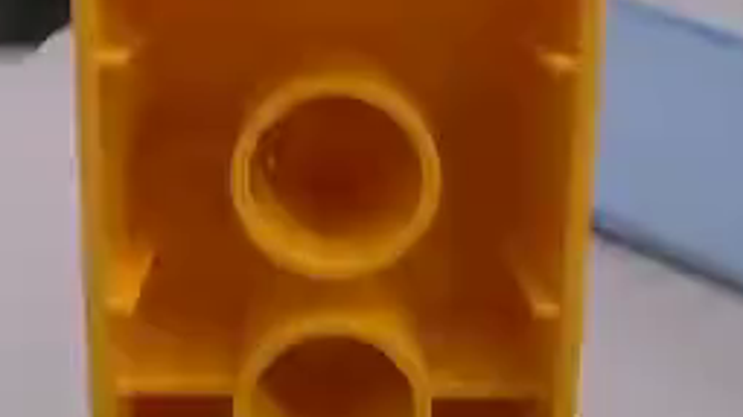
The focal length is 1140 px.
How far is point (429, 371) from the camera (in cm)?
7.5
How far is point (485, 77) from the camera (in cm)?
6.9
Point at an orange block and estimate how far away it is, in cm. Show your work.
Pixel: (339, 123)
Edge pixels: (88, 345), (578, 345)
Size in pixels = 578 - 88 = 490 px
Physical size ≈ 3.1 cm
Depth = focal length × physical size / size in pixels = 1140 × 3.1 / 490 = 7.2 cm
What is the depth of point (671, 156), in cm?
67.2
